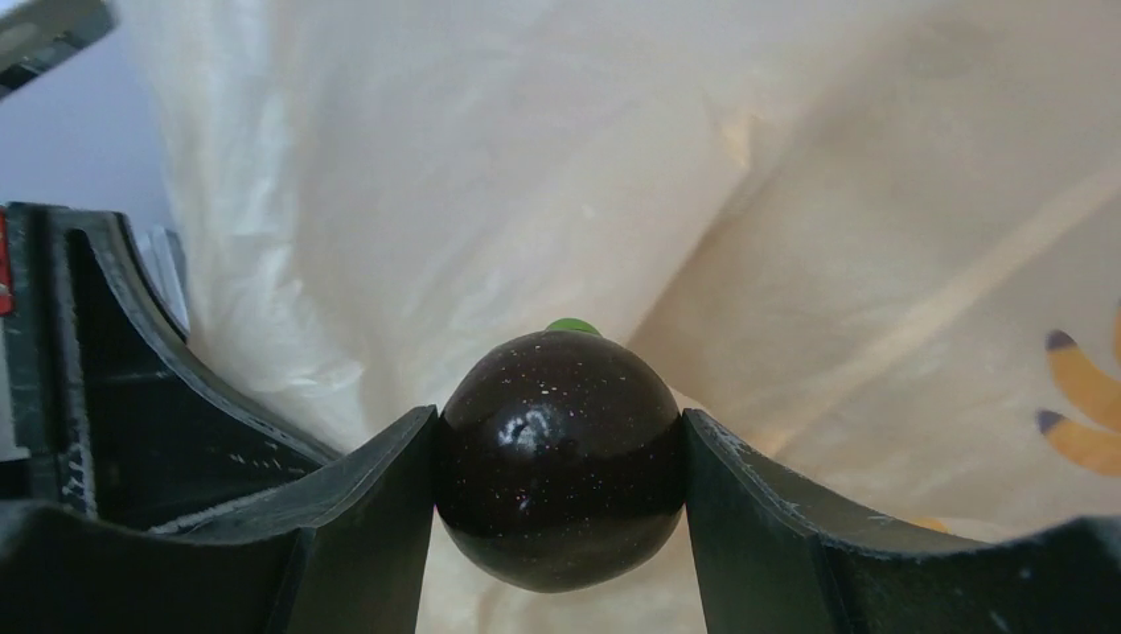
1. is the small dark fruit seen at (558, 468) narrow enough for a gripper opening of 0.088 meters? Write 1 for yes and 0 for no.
1
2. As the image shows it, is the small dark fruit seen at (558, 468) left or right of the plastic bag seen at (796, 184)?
left
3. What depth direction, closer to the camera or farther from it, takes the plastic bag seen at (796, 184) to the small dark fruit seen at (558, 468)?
closer
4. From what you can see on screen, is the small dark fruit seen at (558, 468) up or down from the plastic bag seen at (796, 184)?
down
